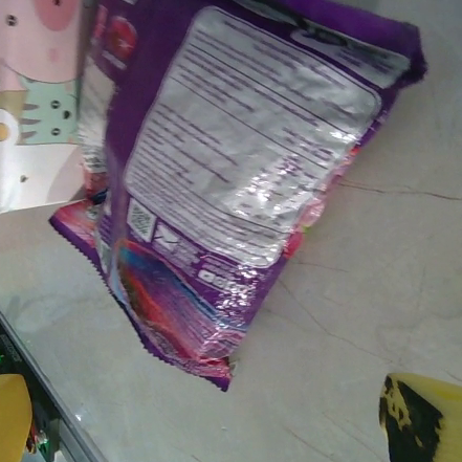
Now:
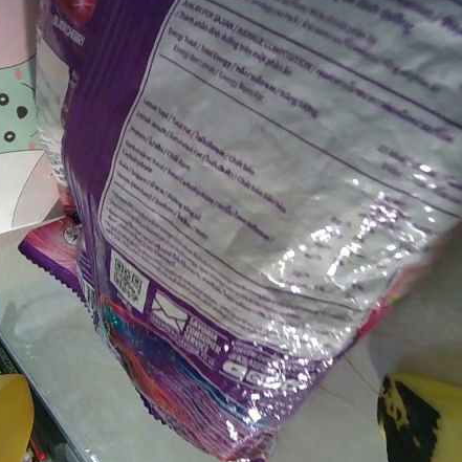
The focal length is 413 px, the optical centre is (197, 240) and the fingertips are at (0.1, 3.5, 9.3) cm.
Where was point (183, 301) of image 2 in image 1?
[176, 228]
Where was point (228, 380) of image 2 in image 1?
[203, 285]
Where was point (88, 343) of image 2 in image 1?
[93, 312]
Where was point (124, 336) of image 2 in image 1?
[132, 267]
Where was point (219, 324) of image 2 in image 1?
[197, 241]
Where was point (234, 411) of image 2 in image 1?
[205, 310]
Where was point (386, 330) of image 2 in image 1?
[307, 260]
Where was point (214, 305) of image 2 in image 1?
[195, 228]
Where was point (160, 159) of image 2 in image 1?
[167, 137]
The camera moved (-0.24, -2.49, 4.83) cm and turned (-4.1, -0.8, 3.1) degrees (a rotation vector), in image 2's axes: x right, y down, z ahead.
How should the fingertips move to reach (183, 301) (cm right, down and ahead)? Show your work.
In image 1: (176, 228)
Lens distortion: small
With the camera's turn undone = (176, 228) rotated by (4.1, 0.8, -3.1) degrees = (180, 199)
Disparity in y = 199 - 301 = -102 px
Pixels from centre = 199 - 240 = -41 px
Depth = (focal length * move down - pixels from centre * move ahead) / disparity = (413 * (-2.49) - (-41) * 4.83) / (-102) = (-1028.37 - (-198.03)) / (-102) = -830.34 / (-102) = 8.1 cm
Right of the camera = (x - centre x) * depth / focal length = (183 - 197) * 8.1 / 413 = -0.3 cm
Down from the camera = (y - centre y) * depth / focal length = (301 - 240) * 8.1 / 413 = 1.2 cm
Offset = (right, down, depth) - fingertips = (-0.3, 1.2, 8.1) - (0.1, 3.5, 9.3) = (-0.4, -2.3, -1.2) cm
Between the fingers? no
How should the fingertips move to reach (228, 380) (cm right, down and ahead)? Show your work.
In image 1: (203, 285)
Lens distortion: small
With the camera's turn undone = (203, 285) rotated by (4.1, 0.8, -3.1) degrees = (210, 255)
Disparity in y = 255 - 380 = -125 px
Pixels from centre = 255 - 240 = 15 px
Depth = (focal length * move down - pixels from centre * move ahead) / disparity = (413 * (-2.49) - 15 * 4.83) / (-125) = (-1028.37 - 72.45) / (-125) = -1100.82 / (-125) = 8.8 cm
Right of the camera = (x - centre x) * depth / focal length = (228 - 197) * 8.8 / 413 = 0.7 cm
Down from the camera = (y - centre y) * depth / focal length = (380 - 240) * 8.8 / 413 = 3.0 cm
Offset = (right, down, depth) - fingertips = (0.7, 3.0, 8.8) - (0.1, 3.5, 9.3) = (0.6, -0.5, -0.5) cm
Between the fingers? yes
